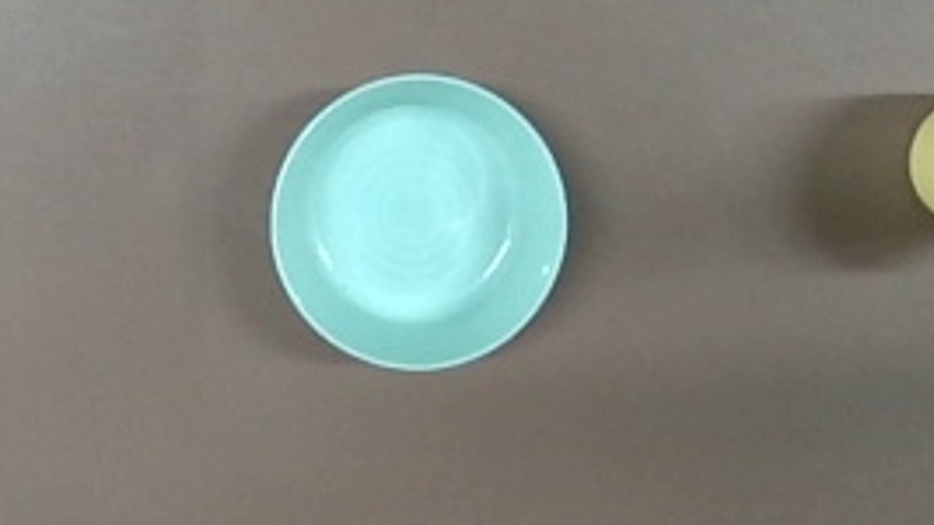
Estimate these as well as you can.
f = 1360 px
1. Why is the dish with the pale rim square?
It's round, not square.
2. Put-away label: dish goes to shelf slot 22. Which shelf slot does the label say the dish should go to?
Slot 22.
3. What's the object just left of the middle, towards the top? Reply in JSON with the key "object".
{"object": "turquoise round dish"}
4. What's the actual width across the object at (421, 218)? (in m)
0.128 m
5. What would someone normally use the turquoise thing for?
Holding or serving food.
